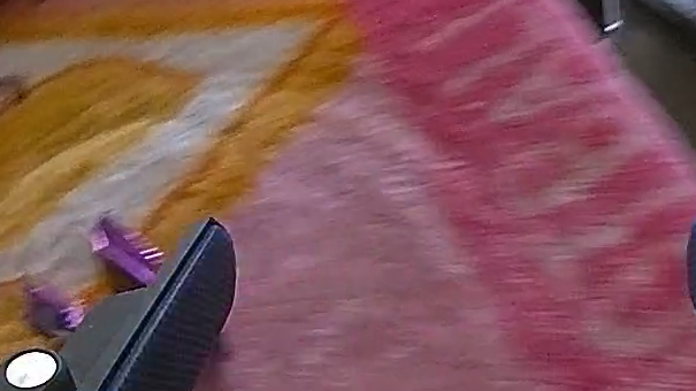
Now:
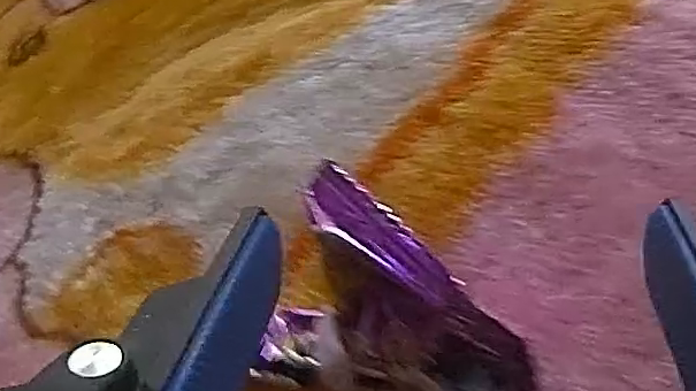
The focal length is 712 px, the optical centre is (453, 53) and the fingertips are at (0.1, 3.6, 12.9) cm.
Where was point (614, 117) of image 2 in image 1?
[288, 183]
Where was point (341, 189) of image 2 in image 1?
[127, 242]
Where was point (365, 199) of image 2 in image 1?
[140, 246]
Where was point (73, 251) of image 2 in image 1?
out of view
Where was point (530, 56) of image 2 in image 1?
[245, 149]
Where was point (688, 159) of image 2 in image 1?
[328, 205]
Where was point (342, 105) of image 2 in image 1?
[133, 190]
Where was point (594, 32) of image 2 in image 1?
[284, 130]
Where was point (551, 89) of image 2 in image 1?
[253, 168]
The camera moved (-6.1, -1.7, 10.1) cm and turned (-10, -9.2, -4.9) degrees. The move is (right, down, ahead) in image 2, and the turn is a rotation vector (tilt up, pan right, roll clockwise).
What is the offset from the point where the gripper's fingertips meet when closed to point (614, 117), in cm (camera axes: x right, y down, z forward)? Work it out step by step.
In image 1: (288, 183)
Lens distortion: small
Corrected for the turn = (288, 183) rotated by (10, 9.2, 4.9) degrees = (402, 46)
Disparity in x = 402 - 614 = -212 px
Pixels from centre = 402 - 453 = -51 px
Depth = (focal length * move right - pixels from centre * move ahead) / disparity = (712 * (-6.1) - (-51) * 10.1) / (-212) = (-4343.2 - (-515.1)) / (-212) = -3828.1 / (-212) = 18.1 cm
Right of the camera ≈ 4.2 cm
Down from the camera ≈ 1.7 cm
From the fingertips = (right, down, depth) - fingertips = (4.2, 1.7, 18.1) - (0.1, 3.6, 12.9) = (4.1, -1.9, 5.2) cm
If I closed now, would that point be between the fingertips? no
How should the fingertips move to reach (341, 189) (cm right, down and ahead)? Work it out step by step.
In image 1: (127, 242)
Lens distortion: too large to triangulate
Depth by eye ≈ 14.3 cm
Right of the camera = (x - centre x) * depth / focal length = (341 - 453) * 14.3 / 712 = -2.2 cm
Down from the camera = (y - centre y) * depth / focal length = (189 - 53) * 14.3 / 712 = 2.7 cm
From the fingertips = (right, down, depth) - fingertips = (-2.2, 2.7, 14.3) - (0.1, 3.6, 12.9) = (-2.3, -0.9, 1.4) cm
If I closed now, would that point be between the fingertips? no
